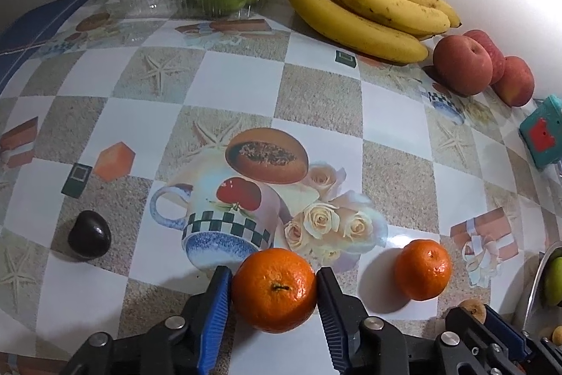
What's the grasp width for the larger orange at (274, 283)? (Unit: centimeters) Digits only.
3.6
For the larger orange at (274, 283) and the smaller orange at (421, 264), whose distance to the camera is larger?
smaller orange
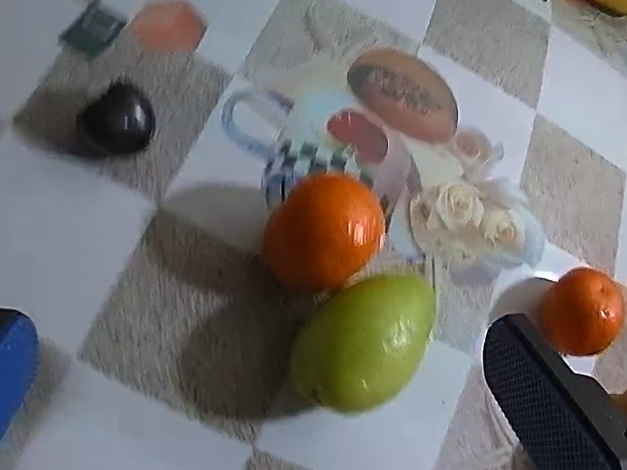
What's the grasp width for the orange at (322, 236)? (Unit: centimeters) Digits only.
4.0
